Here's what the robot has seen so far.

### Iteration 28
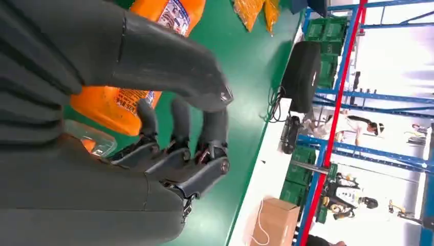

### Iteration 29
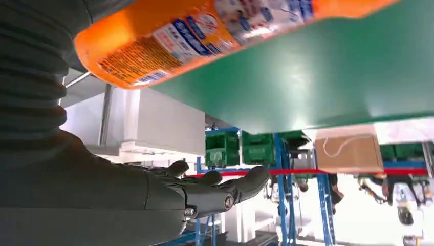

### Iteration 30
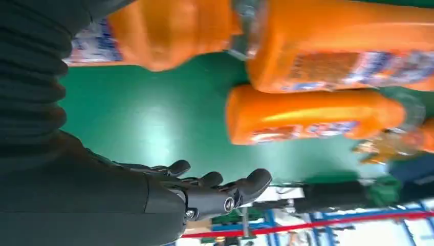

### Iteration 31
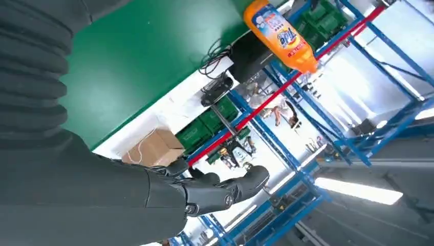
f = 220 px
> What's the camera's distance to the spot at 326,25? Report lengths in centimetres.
234.4
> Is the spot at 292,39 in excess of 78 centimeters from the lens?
No
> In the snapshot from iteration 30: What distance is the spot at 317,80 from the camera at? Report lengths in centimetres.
20.6
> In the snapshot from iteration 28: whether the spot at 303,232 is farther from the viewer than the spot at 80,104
Yes
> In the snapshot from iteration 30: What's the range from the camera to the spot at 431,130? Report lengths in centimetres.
42.5
